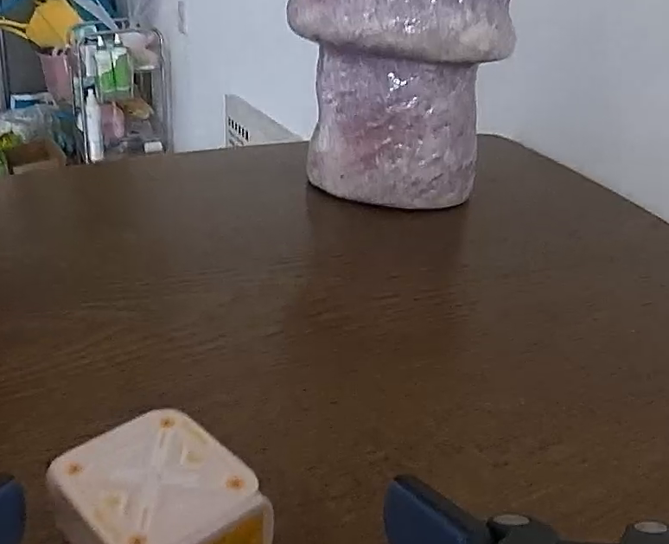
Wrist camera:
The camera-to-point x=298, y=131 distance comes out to 41.1 inches.
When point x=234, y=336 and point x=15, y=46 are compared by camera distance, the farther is point x=15, y=46.
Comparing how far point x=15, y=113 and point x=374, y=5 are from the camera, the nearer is point x=374, y=5.
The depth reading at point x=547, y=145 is 21.6 inches.
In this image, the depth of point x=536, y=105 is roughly 21.7 inches.
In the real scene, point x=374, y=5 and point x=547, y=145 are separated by 11.3 inches, point to point.
